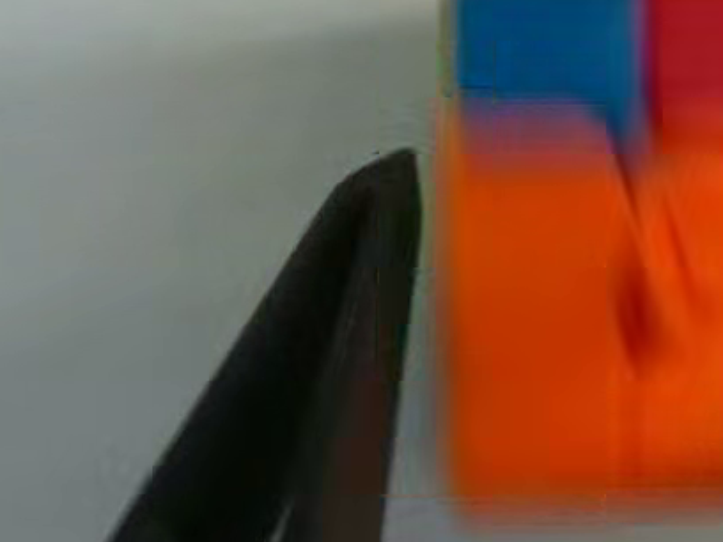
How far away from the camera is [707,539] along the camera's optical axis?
0.177 meters

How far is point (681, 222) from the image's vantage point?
109 mm

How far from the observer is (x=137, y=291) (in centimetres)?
18.1

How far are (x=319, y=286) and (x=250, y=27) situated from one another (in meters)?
0.072

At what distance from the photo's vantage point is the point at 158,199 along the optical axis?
7.00 inches

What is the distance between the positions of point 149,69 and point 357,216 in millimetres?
66

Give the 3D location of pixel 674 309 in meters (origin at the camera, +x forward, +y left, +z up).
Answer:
(0.110, -0.031, -0.004)

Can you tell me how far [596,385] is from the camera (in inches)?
4.45

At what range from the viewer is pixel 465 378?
115 millimetres

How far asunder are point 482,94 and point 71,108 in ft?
0.277

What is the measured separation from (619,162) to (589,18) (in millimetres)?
14

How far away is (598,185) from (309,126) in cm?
7.1

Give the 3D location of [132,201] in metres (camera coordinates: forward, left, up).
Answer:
(0.178, 0.032, 0.010)

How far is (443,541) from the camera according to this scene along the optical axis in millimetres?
183

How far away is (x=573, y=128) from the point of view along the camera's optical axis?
0.358 ft

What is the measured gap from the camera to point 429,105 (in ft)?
0.555

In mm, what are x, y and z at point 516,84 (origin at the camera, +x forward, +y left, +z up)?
(110, -15, 18)
